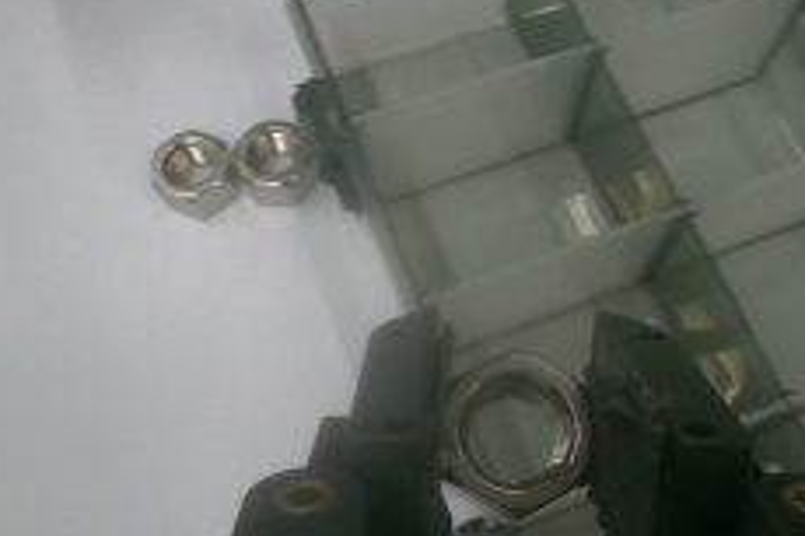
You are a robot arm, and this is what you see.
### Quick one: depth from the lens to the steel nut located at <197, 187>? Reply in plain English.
The steel nut located at <197, 187> appears at a camera distance of 21.1 cm.

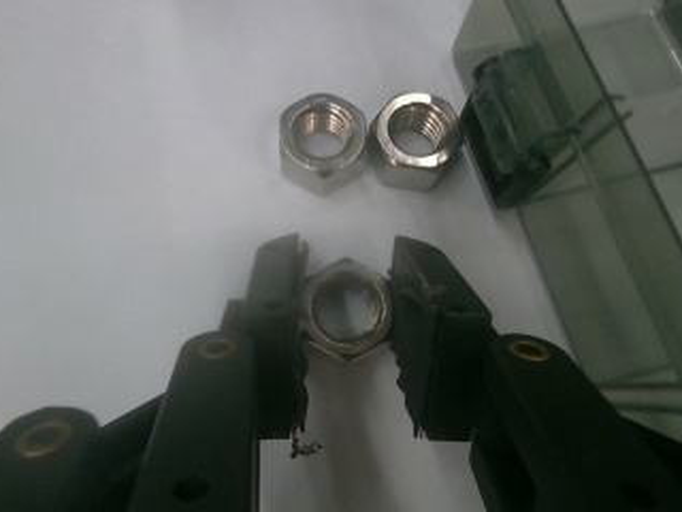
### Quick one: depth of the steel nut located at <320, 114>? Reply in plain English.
The steel nut located at <320, 114> appears at a camera distance of 11.5 cm.

